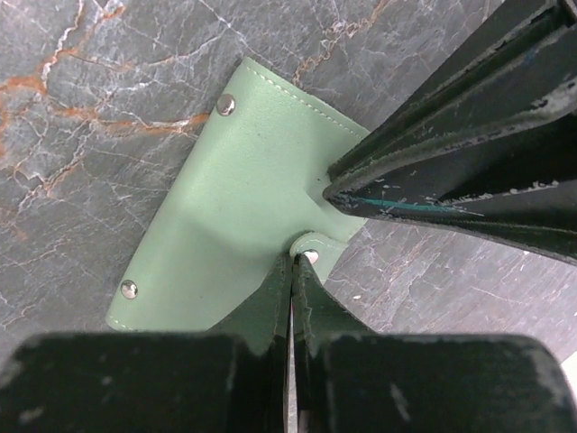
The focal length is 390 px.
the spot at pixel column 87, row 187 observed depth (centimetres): 12.6
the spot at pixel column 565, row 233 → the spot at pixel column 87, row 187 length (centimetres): 14.6
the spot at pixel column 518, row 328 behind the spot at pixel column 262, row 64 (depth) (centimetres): 25.2
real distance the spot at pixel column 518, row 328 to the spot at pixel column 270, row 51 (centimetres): 38.3
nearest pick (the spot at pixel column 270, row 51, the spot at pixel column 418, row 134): spot at pixel column 418, row 134
